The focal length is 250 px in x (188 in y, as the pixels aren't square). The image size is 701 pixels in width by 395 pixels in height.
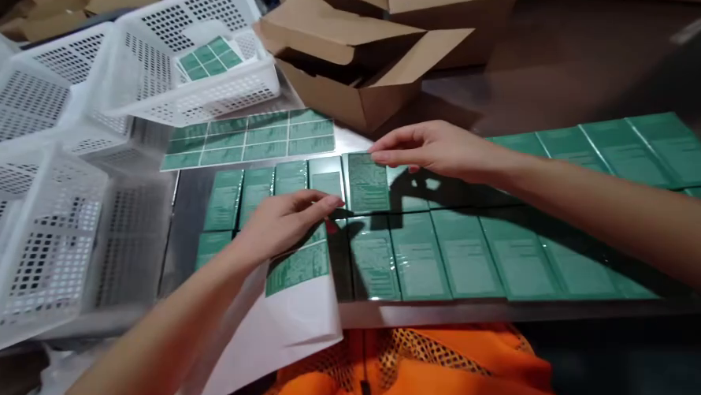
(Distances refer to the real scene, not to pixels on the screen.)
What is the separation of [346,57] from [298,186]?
0.698ft

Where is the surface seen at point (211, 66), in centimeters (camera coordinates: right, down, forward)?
(-32.9, -41.2, 54.3)

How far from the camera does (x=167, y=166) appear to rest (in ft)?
1.505

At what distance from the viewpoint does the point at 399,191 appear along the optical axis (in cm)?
32.0

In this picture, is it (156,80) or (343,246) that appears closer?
(343,246)

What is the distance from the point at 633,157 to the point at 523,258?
203 millimetres

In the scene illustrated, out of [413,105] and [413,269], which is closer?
[413,269]

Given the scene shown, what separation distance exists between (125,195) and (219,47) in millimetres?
497

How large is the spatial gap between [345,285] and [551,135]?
34.8cm

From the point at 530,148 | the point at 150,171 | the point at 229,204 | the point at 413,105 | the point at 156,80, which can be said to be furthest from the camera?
the point at 150,171

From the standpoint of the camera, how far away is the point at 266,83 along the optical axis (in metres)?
0.404

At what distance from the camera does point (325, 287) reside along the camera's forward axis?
0.201 meters

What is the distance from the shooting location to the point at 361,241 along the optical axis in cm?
30.8

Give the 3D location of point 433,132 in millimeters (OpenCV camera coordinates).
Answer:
(78, -81, 229)

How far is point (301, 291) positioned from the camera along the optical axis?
21.2cm

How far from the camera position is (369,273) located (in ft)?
0.963

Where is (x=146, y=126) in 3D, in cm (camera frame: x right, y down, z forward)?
(-47.7, -21.9, 55.0)

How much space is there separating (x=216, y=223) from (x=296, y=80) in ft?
1.051

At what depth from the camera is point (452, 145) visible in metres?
0.213

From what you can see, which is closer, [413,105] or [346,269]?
[346,269]

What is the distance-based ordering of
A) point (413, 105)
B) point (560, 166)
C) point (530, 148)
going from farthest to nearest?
point (413, 105) > point (530, 148) > point (560, 166)

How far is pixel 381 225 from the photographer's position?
310 millimetres

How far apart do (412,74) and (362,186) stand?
0.161m
